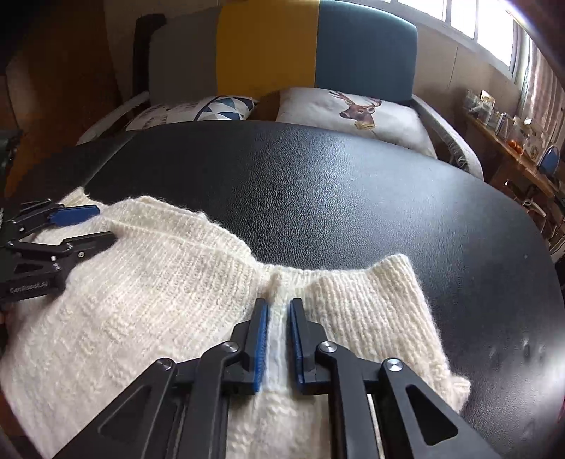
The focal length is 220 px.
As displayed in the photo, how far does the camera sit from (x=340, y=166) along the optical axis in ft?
0.74

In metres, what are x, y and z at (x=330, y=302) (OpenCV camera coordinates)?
(0.030, 0.032, 0.119)

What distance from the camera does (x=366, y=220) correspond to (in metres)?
0.18

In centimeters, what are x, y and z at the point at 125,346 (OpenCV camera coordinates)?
(-9.1, 6.0, 9.5)

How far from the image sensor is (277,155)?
9.45 inches

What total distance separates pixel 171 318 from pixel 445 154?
0.70 metres

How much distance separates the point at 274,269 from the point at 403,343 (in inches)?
3.69

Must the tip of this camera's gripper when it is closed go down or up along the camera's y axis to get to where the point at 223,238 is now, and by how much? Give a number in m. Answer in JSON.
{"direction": "up", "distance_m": 0.042}

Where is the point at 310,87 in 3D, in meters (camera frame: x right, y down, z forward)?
(0.118, -0.573, 0.625)

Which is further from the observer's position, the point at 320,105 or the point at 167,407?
the point at 320,105

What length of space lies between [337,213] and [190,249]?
12.4 cm

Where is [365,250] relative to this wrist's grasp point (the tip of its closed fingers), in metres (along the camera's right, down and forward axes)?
(0.068, -0.033, 0.033)

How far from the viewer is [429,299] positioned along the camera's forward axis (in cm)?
13.5

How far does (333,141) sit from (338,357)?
27.3 cm

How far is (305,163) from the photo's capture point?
9.03 inches

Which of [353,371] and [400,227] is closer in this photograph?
[353,371]

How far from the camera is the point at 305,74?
0.59 m

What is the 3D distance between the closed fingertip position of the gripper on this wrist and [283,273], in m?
0.02

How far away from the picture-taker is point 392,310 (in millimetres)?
109

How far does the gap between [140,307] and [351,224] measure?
17.3cm

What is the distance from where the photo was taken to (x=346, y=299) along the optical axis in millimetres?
119

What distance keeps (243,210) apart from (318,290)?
0.10 meters

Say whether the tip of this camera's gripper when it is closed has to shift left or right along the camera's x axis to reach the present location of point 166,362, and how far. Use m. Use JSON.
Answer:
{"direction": "left", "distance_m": 0.043}

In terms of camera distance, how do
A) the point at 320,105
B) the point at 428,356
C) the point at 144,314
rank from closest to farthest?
the point at 428,356 → the point at 144,314 → the point at 320,105

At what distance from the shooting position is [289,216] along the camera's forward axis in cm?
18.3

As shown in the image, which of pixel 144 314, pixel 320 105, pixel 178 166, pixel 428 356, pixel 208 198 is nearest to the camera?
pixel 428 356

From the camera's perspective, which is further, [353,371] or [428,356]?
[428,356]
